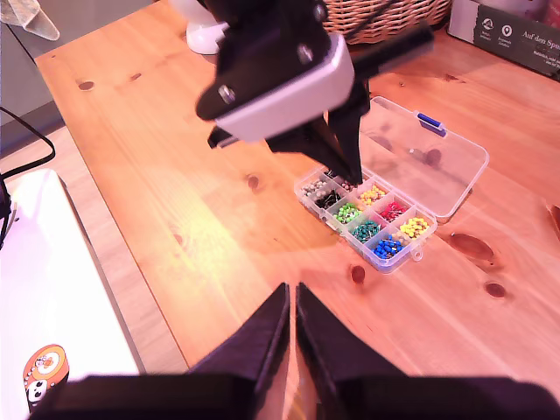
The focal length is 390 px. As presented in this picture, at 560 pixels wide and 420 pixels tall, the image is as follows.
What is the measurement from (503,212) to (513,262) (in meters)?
0.050

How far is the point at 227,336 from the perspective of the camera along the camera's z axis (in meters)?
0.313

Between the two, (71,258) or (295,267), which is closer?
(295,267)

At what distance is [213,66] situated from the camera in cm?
59.3

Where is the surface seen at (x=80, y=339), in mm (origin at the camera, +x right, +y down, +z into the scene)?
(-170, 105, 331)

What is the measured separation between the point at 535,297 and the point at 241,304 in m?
0.220

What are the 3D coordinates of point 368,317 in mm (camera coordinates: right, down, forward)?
(63, 79, 299)

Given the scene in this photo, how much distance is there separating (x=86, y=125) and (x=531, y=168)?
0.546 m

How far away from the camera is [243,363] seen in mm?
82

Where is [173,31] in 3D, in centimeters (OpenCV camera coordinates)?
(-19.7, -31.8, 70.1)

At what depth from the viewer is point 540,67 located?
43.2 cm

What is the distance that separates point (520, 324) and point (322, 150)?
183mm

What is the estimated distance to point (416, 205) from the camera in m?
0.342

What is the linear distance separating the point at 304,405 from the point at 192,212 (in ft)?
0.721

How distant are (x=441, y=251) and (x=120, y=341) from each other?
270 mm

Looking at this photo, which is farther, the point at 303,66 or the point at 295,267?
the point at 295,267

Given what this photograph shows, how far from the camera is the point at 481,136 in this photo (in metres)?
0.395

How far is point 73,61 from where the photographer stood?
2.323 ft

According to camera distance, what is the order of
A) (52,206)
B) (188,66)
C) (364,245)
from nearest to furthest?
1. (364,245)
2. (52,206)
3. (188,66)

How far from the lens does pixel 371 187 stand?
37.1 cm

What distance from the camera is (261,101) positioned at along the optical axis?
0.188 metres

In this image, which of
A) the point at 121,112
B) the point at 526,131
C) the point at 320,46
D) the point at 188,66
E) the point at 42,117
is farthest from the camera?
the point at 42,117

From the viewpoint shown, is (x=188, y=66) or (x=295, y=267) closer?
(x=295, y=267)
